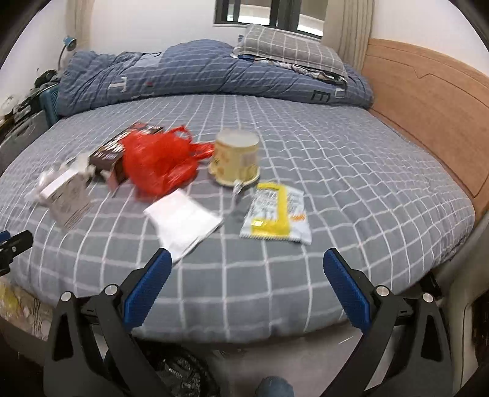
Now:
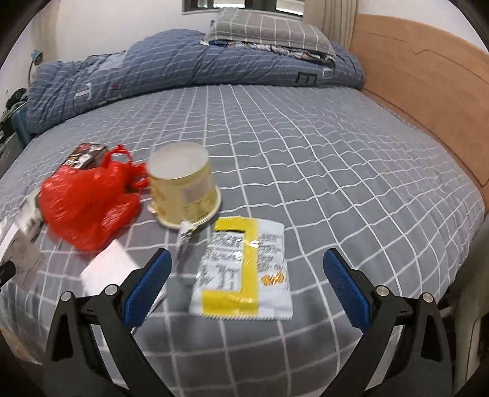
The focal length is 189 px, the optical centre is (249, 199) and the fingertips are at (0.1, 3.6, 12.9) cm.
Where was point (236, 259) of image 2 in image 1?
[274, 204]
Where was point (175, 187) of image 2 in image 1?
[238, 153]
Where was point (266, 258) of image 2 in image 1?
[293, 206]
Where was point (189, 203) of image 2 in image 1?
[243, 166]
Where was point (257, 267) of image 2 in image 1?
[287, 210]
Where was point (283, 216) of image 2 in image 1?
[302, 188]
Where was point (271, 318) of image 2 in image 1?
[298, 239]
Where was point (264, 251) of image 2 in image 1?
[291, 202]
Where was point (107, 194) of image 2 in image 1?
[177, 155]
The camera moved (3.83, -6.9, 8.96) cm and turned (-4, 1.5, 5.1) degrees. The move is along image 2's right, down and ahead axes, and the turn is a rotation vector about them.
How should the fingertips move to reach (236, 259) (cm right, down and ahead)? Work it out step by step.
In image 1: (274, 204)
Lens distortion: small
Corrected for the turn = (274, 204) rotated by (4, -1.5, -5.1) degrees = (269, 189)
Parallax in y = 189 - 259 = -70 px
Pixels from centre = 189 - 199 = -10 px
Depth = (focal length × move down - pixels from centre × move ahead) / parallax = (189 × (-6.9) - (-10) × 8.96) / (-70) = (-1304.1 - (-89.6)) / (-70) = -1214.5 / (-70) = 17.4 cm
Right of the camera ≈ -1.2 cm
Down from the camera ≈ 5.7 cm
From the fingertips = (right, down, depth) - fingertips = (-1.2, 5.7, 17.4) - (0.1, 3.6, 12.9) = (-1.3, 2.1, 4.5) cm
Would closing now pinch that exact spot? no
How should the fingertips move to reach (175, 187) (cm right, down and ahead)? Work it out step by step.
In image 1: (238, 153)
Lens distortion: small
Corrected for the turn = (238, 153) rotated by (4, -1.5, -5.1) degrees = (228, 140)
Parallax in x = 228 - 175 = 53 px
Pixels from centre = 228 - 249 = -21 px
Depth = (focal length × move right - pixels from centre × move ahead) / parallax = (189 × 3.83 - (-21) × 8.96) / 53 = (723.87 - (-188.16)) / 53 = 912.03 / 53 = 17.2 cm
Right of the camera ≈ -7.1 cm
Down from the camera ≈ -1.1 cm
From the fingertips = (right, down, depth) - fingertips = (-7.1, -1.1, 17.2) - (0.1, 3.6, 12.9) = (-7.2, -4.7, 4.3) cm
Would closing now pinch that exact spot? no
